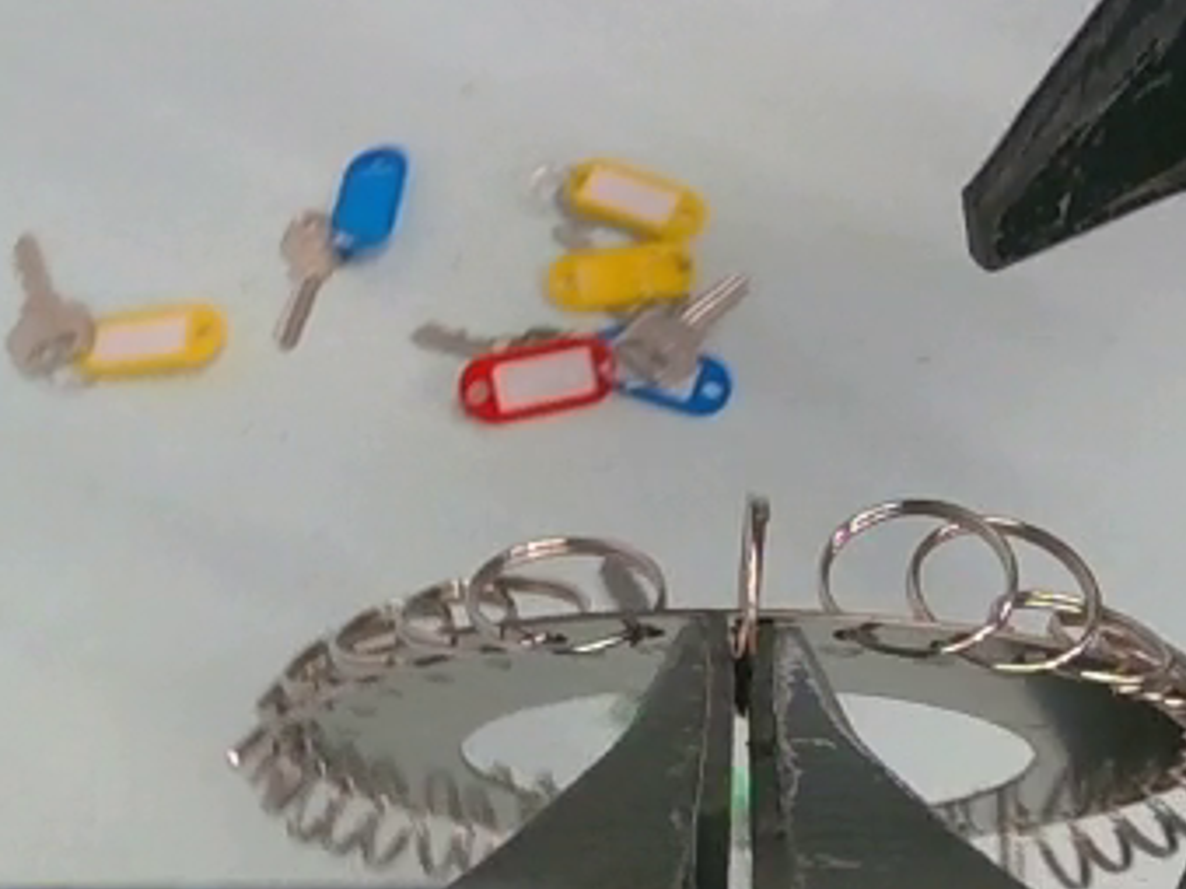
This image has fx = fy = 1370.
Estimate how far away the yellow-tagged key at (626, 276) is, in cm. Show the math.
Actual size ≈ 4.8 cm
Opposite edges: (546, 288), (692, 268)
Apparent size = sqrt((692 - 546)^2 + (288 - 268)^2) = 147 px
Depth = focal length * actual size / apparent size = 1370 * 4.8 / 147 = 44.7 cm
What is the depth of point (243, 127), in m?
0.469
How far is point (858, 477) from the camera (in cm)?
42.4
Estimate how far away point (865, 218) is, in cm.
47.3
